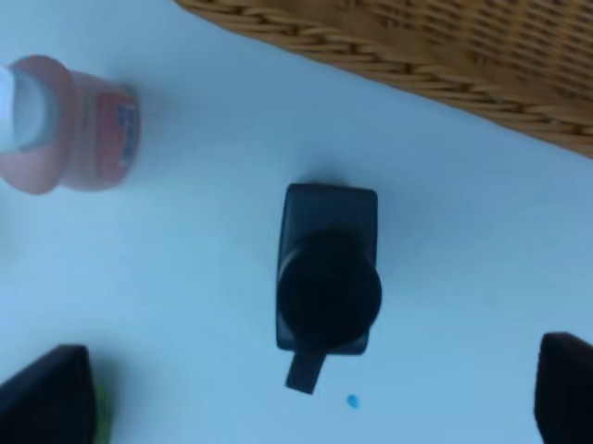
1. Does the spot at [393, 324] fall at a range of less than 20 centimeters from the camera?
Nope
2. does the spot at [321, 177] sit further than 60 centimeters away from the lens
Nope
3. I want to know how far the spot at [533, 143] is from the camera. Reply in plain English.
Seen from the camera, the spot at [533, 143] lies at a depth of 31.3 centimeters.
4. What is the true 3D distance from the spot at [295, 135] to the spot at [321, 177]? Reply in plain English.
Measured point to point, the spot at [295, 135] and the spot at [321, 177] are 2.7 centimeters apart.
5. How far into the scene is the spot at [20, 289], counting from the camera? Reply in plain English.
The distance from the camera to the spot at [20, 289] comes out to 30.2 centimeters.
